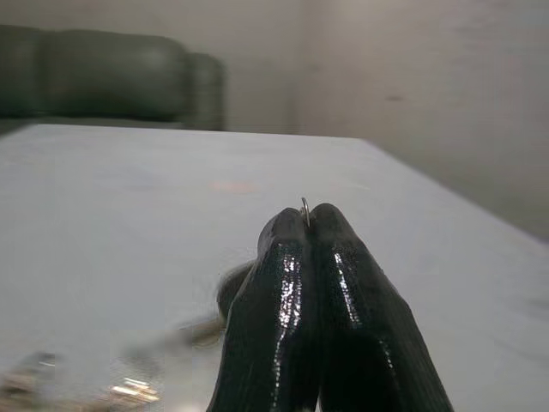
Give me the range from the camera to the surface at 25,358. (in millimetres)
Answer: 191 millimetres, roughly.
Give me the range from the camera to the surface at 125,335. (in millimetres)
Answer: 211 millimetres, roughly.
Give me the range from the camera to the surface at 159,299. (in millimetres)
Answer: 245 millimetres, roughly.
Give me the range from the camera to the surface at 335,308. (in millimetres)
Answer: 63 millimetres, roughly.
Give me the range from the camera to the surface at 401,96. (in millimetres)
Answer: 885 millimetres, roughly.
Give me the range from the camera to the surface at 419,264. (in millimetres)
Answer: 313 millimetres, roughly.
